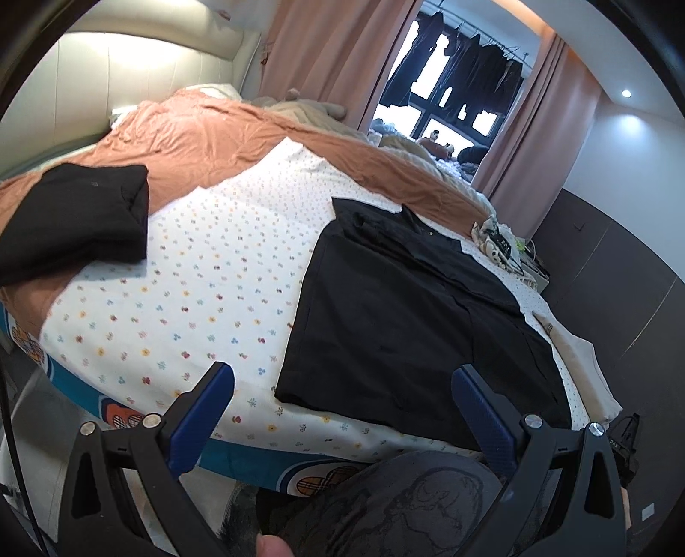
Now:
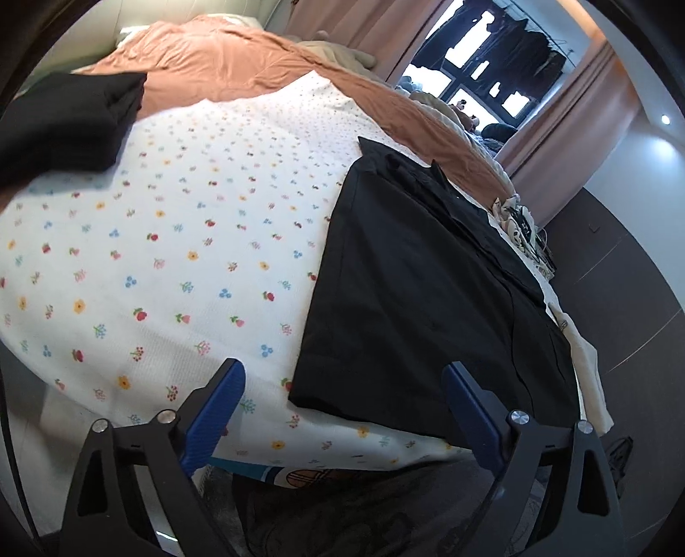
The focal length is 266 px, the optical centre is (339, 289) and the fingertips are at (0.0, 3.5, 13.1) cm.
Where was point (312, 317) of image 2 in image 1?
[289, 350]
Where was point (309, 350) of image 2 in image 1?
[286, 368]
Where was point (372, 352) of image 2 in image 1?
[328, 369]
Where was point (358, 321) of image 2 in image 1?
[318, 350]
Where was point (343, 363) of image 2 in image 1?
[308, 375]
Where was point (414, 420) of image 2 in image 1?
[363, 411]
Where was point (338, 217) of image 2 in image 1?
[308, 280]
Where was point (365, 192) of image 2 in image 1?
[332, 253]
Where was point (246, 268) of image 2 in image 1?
[246, 324]
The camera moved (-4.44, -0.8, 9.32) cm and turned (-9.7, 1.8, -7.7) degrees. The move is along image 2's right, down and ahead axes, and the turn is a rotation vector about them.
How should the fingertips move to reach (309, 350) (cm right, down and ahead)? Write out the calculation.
In image 1: (286, 368)
Lens distortion: too large to triangulate
Estimated depth ≈ 13.9 cm
Right of the camera = (x - centre x) × depth / focal length = (309 - 339) × 13.9 / 266 = -1.6 cm
Down from the camera = (y - centre y) × depth / focal length = (350 - 289) × 13.9 / 266 = 3.2 cm
From the fingertips = (right, down, depth) - fingertips = (-1.6, 3.2, 13.9) - (0.0, 3.5, 13.1) = (-1.6, -0.3, 0.8) cm
Between the fingers? maybe
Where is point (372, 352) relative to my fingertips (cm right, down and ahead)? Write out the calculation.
In image 1: (328, 369)
Lens distortion: small
Corrected for the turn = (328, 369) rotated by (9.7, -1.8, 7.7) degrees = (313, 319)
Disparity in x = 313 - 372 = -59 px
Pixels from centre = 313 - 339 = -26 px
Depth = (focal length × move right - pixels from centre × move ahead) / disparity = (266 × (-4.44) - (-26) × 9.32) / (-59) = (-1181.04 - (-242.32)) / (-59) = -938.72 / (-59) = 15.9 cm
Right of the camera = (x - centre x) × depth / focal length = (372 - 339) × 15.9 / 266 = 2.0 cm
Down from the camera = (y - centre y) × depth / focal length = (352 - 289) × 15.9 / 266 = 3.8 cm
From the fingertips = (right, down, depth) - fingertips = (2.0, 3.8, 15.9) - (0.0, 3.5, 13.1) = (2.0, 0.3, 2.8) cm
Between the fingers? no
